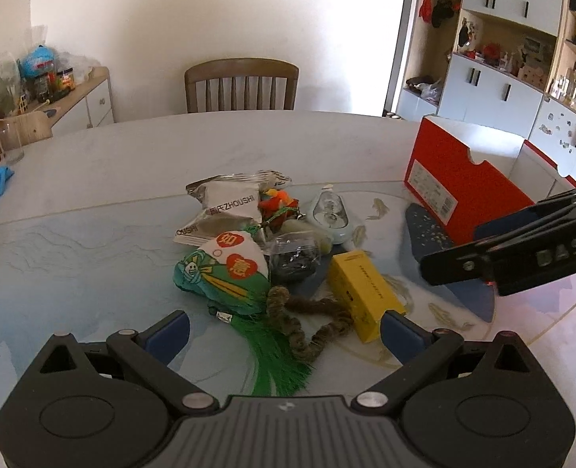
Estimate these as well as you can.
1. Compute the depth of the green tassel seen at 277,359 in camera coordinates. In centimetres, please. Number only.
19.9
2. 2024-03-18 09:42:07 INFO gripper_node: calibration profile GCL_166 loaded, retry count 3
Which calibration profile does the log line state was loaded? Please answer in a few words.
Profile GCL_166
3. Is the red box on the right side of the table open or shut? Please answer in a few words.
It is open.
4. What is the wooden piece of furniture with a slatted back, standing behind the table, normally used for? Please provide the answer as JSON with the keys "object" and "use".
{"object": "chair", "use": "sitting"}
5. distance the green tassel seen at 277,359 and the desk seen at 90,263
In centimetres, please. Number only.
20.4
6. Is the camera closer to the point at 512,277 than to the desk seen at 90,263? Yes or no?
Yes.
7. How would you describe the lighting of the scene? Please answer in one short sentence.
The scene is brightly and evenly lit.
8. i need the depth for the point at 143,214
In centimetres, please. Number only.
31.1
